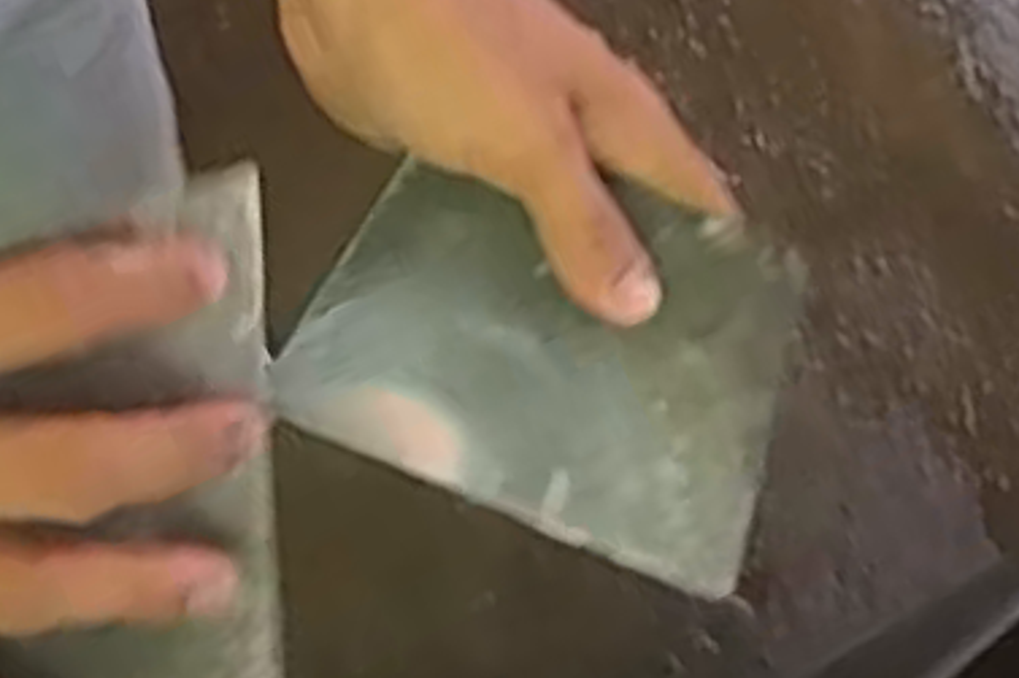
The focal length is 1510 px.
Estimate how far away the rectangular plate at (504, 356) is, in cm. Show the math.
Edge pixels: (274, 355), (750, 549)
True span: about 14.6 cm
Span in the image = sqrt((750 - 274)^2 + (549 - 355)^2) = 514 px
Depth = focal length * true span / span in the image = 1510 * 14.6 / 514 = 42.9 cm
